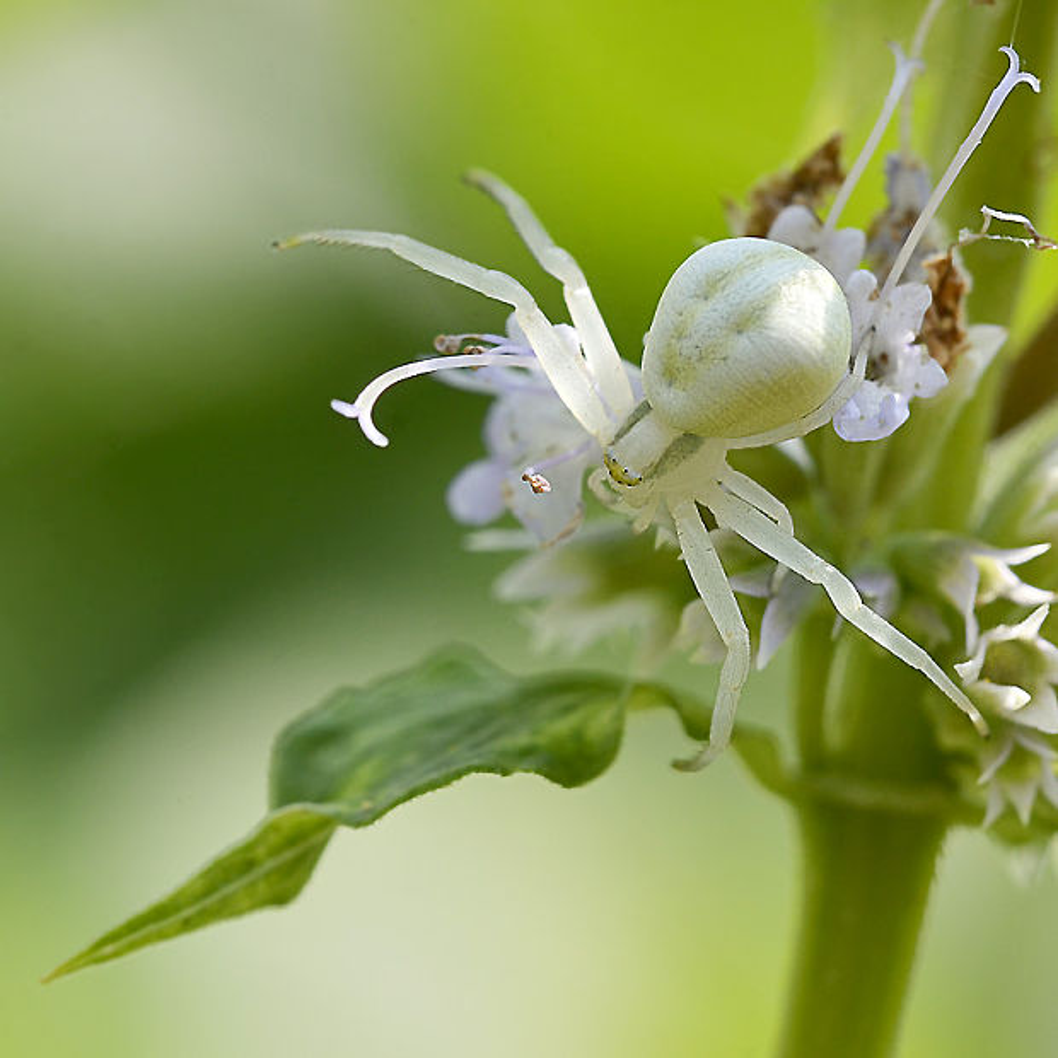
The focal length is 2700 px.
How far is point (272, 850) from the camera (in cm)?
8.1
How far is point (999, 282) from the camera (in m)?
0.087
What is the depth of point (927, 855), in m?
0.090
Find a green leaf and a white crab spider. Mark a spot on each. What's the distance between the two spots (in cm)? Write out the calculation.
Green leaf: pixel (410, 763), depth ≈ 8.6 cm
White crab spider: pixel (698, 391), depth ≈ 7.7 cm
Difference in the image plane ≈ 1.4 cm
Depth difference = 8.6 − 7.7 = 0.9 cm
Distance = √(difference in the image plane² + depth difference²) = √(1.4² + 0.9²) = 1.7 cm
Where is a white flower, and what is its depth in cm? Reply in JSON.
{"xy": [526, 453], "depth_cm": 8.9}
